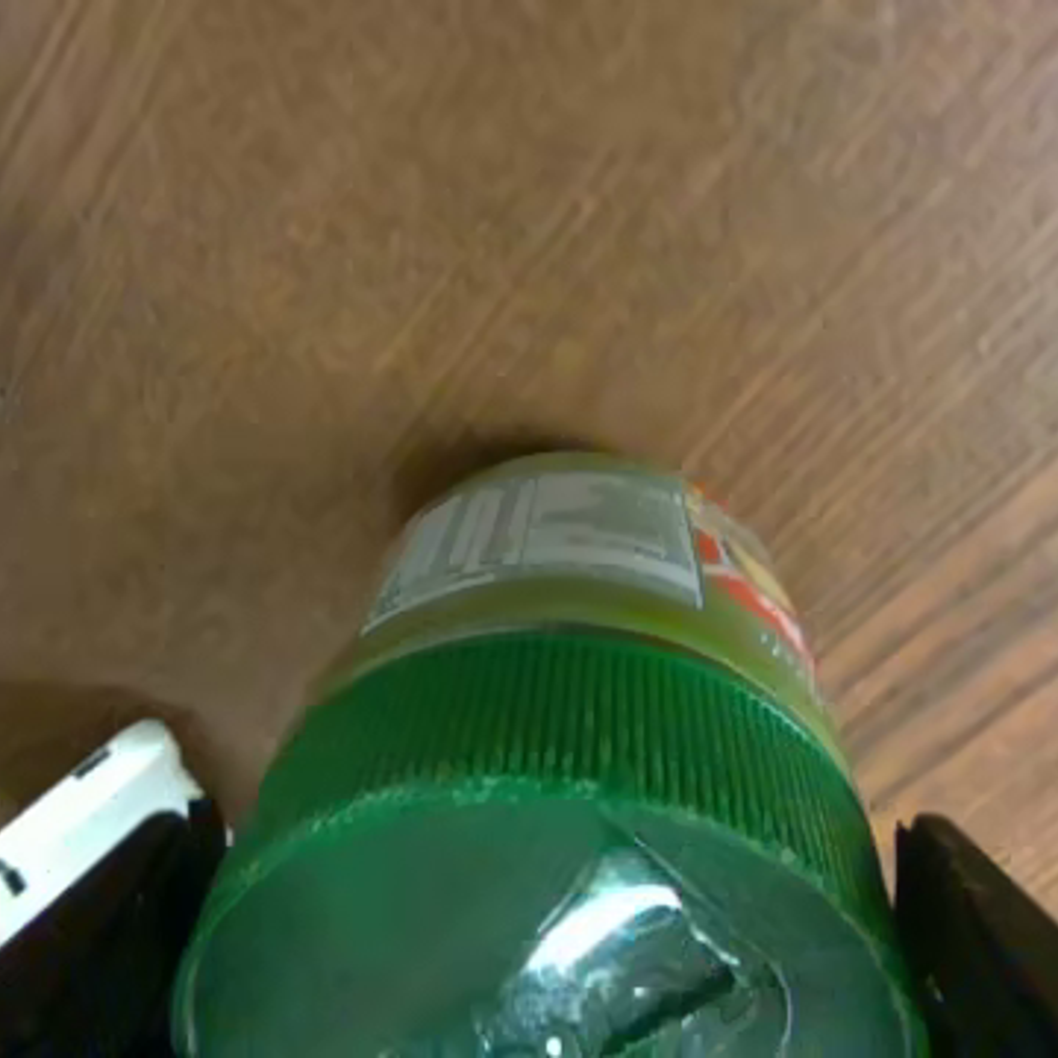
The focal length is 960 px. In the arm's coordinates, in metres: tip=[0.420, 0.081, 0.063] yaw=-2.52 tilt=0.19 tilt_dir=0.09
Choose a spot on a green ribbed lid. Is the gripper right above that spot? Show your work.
Green ribbed lid: pixel (518, 750)
Spot straight below the gripper: (530, 875)
Error right in the picture ≈ 0.001 m
Error up in the picture ≈ 0.022 m
Picture right, in the arm's axes = (cos(yaw), sin(yaw)) = (cos(-2.52), sin(-2.52)) = (-0.813, -0.582)
Picture up, in the arm's axes = (-sin(yaw), cos(yaw)) = (0.582, -0.813)
Move = error right × picture right + error up × picture up = 0.001 × (-0.813, -0.582) + 0.022 × (0.582, -0.813) = (0.012, -0.018) m
Target = tip + move = (0.420, 0.081) + (0.012, -0.018) = (0.432, 0.063) m
Distance to move = √(0.012² + (-0.018)²) = 0.022 m
Lined up (within 0.02 m)? 0.022 ≥ 0.02, so no
